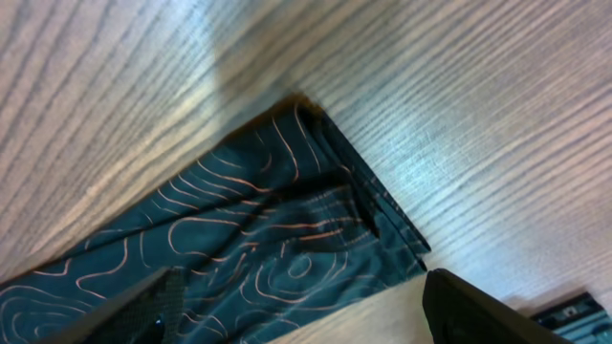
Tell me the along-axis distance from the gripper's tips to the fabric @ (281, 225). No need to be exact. 9 centimeters
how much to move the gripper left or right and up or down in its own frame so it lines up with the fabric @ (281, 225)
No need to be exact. Left by 1 centimeter / down by 4 centimeters
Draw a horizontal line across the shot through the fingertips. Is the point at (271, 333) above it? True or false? False
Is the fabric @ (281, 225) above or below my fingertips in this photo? Above
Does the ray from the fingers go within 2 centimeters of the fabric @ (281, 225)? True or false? False
